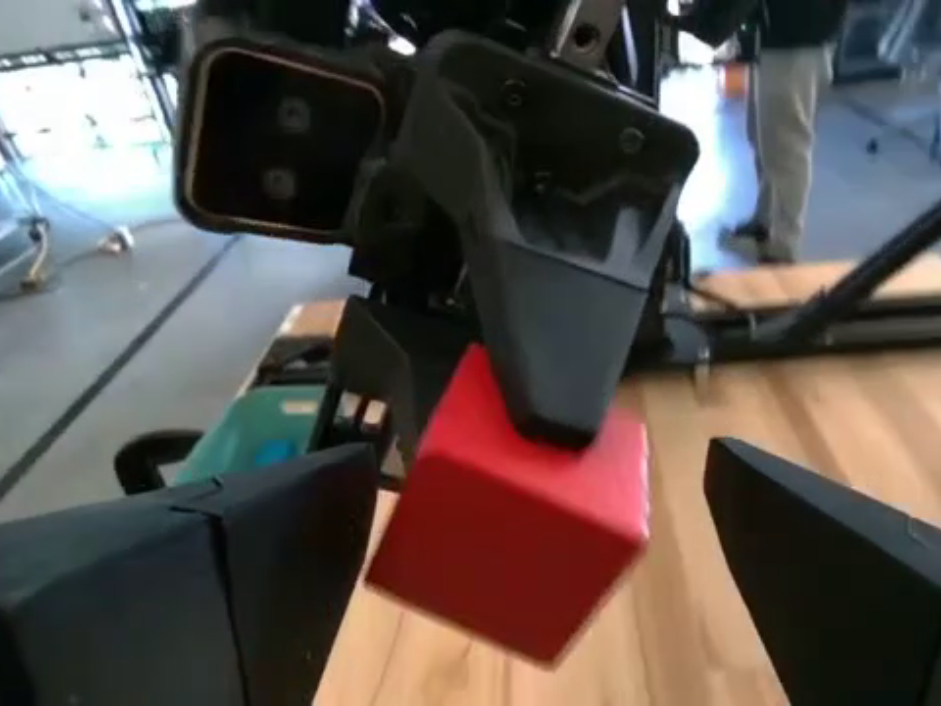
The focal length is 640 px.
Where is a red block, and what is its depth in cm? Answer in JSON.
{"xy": [516, 538], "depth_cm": 8.1}
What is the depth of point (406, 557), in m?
0.086
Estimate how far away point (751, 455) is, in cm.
9.5
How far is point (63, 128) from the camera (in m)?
4.070
